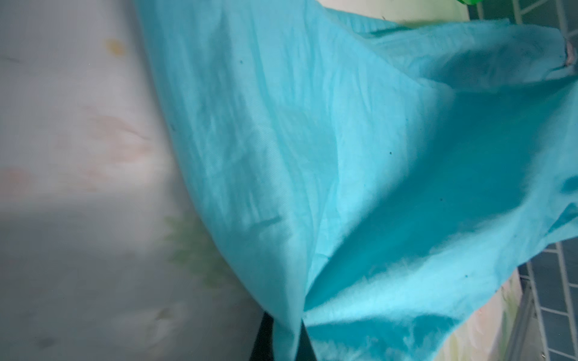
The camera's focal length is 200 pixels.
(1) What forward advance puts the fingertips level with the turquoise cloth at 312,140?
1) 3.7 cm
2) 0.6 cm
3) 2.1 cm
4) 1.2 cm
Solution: 1
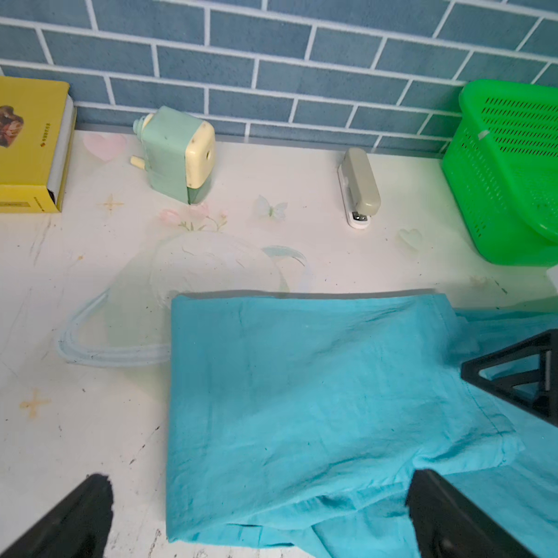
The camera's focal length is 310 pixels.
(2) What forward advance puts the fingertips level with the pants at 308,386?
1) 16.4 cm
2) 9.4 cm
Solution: 1
